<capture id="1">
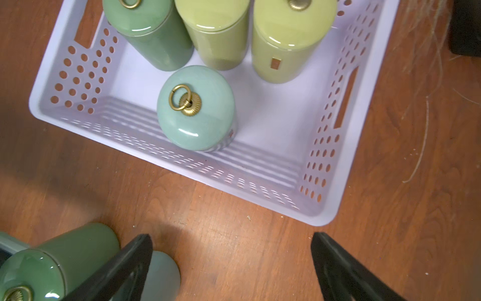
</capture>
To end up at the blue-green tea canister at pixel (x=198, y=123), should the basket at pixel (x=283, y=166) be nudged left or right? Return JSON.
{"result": "left"}

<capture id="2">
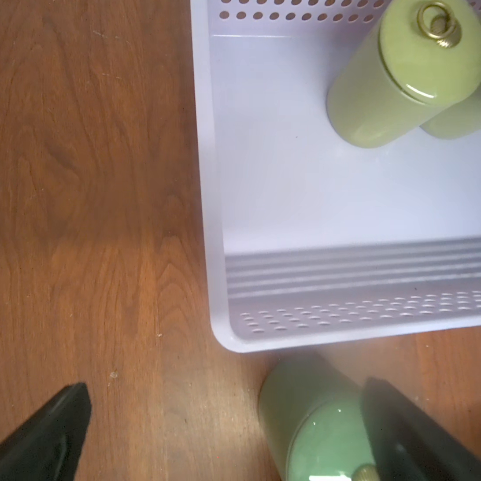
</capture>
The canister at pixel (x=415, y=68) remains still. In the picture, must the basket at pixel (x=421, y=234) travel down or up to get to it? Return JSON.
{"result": "up"}

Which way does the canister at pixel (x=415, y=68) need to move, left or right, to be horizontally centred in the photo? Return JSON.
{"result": "left"}

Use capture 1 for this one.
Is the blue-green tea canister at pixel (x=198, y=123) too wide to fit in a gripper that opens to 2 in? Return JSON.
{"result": true}

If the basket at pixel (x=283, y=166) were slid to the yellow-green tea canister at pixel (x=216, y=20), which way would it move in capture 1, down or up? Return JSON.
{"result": "up"}

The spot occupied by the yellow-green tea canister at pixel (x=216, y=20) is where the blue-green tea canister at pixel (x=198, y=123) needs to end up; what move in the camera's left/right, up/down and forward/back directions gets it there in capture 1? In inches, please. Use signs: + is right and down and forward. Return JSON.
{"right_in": 0.6, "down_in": -3.8, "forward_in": 0.4}

